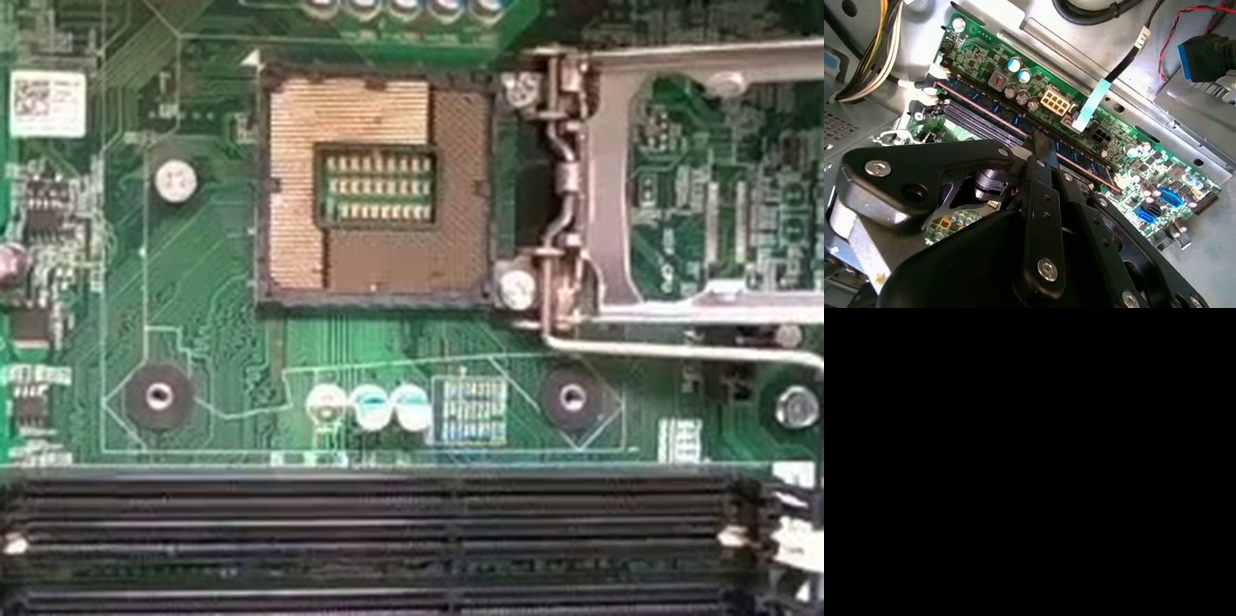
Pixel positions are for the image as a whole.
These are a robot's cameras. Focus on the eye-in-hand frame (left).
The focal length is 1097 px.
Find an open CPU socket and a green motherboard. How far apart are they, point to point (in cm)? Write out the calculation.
Open CPU socket: at (374, 186), depth ≈ 19.5 cm
Green motherboard: at (142, 335), depth ≈ 19.4 cm
Offset across the image ≈ 4.9 cm
Depth offset = 19.5 - 19.4 = 0.1 cm
Total distance = √(offset across the image² + depth offset²) = √(4.9² + 0.1²) = 4.9 cm
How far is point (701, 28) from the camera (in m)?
0.200
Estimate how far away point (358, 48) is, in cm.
19.4
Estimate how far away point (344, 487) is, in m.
0.192
